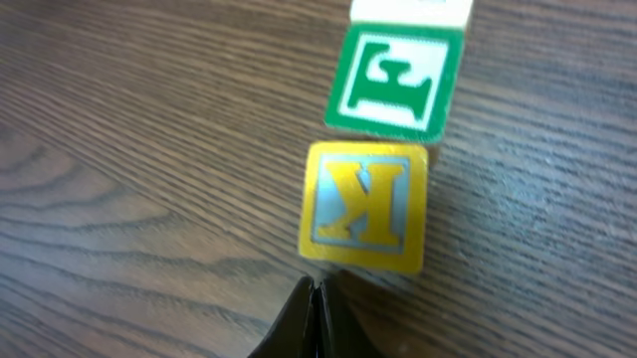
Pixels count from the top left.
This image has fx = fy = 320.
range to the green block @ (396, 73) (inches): 3
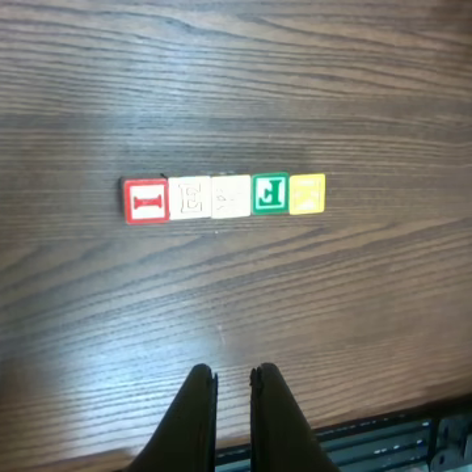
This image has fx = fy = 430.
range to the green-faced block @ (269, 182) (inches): 12
